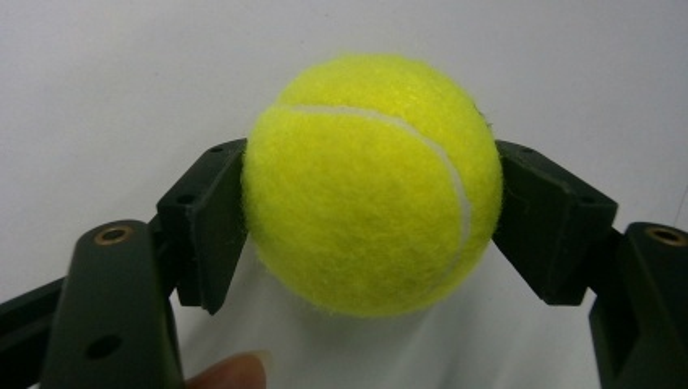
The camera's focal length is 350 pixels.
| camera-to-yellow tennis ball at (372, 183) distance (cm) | 8 |
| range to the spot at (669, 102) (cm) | 18 |
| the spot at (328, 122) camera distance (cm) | 8 |
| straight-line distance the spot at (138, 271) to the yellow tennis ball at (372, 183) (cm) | 5 |
